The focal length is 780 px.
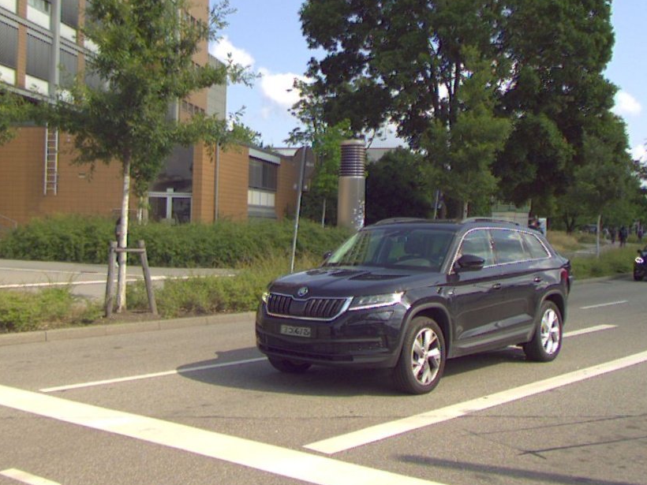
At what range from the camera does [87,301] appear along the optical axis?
42.7 feet

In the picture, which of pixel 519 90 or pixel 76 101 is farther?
pixel 519 90

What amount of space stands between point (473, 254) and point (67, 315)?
6.49 m

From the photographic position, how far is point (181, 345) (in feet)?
33.1

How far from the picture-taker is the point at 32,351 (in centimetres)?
940

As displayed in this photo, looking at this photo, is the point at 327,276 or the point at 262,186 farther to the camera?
the point at 262,186

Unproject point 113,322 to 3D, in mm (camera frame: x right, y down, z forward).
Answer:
(-3140, 1162, 11387)

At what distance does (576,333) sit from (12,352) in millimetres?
8146

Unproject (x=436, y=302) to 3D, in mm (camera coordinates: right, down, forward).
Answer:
(1045, 543, 7652)

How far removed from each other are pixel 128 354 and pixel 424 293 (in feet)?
12.8

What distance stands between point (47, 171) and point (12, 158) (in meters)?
1.74

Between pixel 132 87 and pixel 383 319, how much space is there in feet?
20.8

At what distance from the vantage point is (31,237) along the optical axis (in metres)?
24.5

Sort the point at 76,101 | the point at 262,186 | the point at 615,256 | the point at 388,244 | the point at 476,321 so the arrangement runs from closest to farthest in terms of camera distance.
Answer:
the point at 476,321 < the point at 388,244 < the point at 76,101 < the point at 615,256 < the point at 262,186

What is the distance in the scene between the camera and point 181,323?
40.6 ft

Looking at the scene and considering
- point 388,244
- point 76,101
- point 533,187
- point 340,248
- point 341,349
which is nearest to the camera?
point 341,349

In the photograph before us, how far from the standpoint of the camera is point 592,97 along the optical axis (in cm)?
4100

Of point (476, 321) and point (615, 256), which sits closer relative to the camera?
point (476, 321)

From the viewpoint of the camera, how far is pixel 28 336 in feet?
33.5

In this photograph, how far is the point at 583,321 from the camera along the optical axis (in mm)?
14024

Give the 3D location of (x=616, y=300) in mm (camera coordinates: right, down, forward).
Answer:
(6487, 1241, 18737)

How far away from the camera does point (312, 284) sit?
24.1 feet

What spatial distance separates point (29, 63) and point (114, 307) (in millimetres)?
32292
